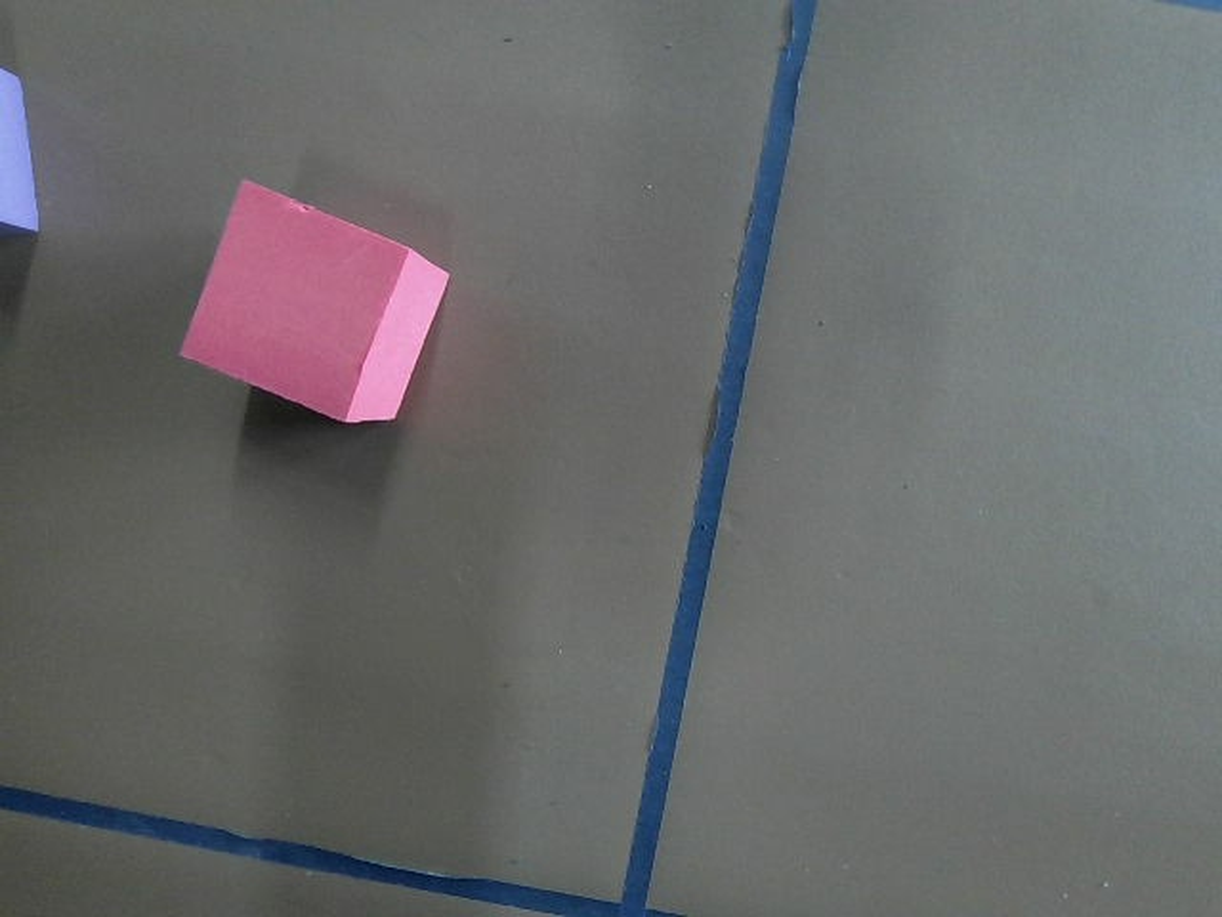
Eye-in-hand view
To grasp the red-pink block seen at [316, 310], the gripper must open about 7.5 cm.
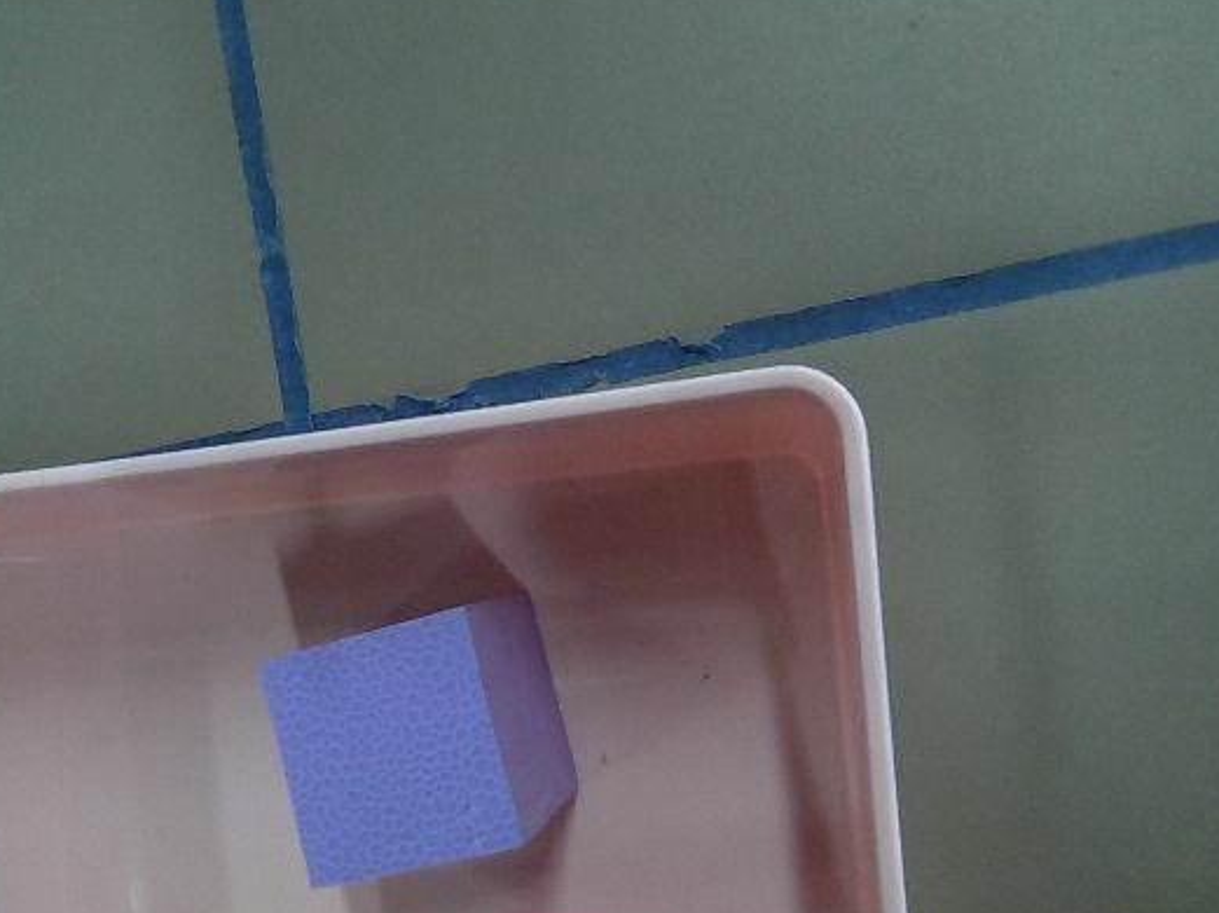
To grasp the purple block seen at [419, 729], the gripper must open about 7.9 cm.
